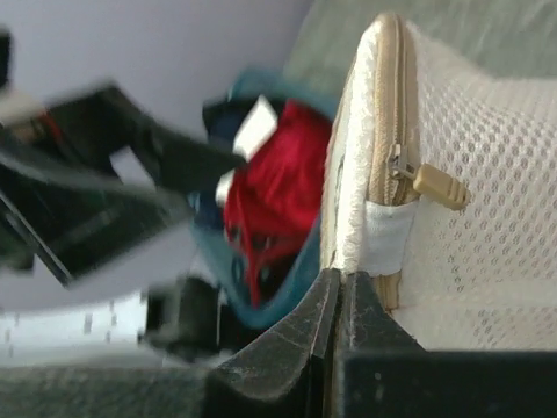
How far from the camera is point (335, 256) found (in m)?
0.145

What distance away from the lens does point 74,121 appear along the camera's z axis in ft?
1.165

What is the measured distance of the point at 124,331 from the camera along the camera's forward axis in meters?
0.570

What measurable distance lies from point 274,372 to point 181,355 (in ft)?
1.726

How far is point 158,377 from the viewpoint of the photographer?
1.36 inches

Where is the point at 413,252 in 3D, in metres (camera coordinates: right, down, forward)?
(0.040, 0.013, 0.143)

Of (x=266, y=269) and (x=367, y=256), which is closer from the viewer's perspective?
(x=367, y=256)

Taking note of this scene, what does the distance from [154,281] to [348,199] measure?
80.6 centimetres

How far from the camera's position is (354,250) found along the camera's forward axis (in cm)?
14.0

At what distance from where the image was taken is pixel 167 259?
89.7 cm

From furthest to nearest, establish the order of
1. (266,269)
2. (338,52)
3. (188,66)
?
(188,66) → (338,52) → (266,269)

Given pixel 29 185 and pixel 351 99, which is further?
pixel 29 185

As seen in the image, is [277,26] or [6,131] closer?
[6,131]

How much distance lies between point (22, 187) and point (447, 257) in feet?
0.810

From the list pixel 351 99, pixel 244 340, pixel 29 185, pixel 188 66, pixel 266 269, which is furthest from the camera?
pixel 188 66

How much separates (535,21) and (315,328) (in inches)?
16.76

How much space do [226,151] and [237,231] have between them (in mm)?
188

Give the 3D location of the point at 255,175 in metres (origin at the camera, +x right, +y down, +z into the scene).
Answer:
(-0.022, -0.036, 0.560)

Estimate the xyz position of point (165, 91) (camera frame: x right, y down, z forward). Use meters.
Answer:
(-0.162, -0.174, 0.785)

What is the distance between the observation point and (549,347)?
156 mm

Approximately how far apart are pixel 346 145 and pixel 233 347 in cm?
48.3

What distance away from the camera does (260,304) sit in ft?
1.747

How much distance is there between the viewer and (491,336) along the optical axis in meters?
0.154
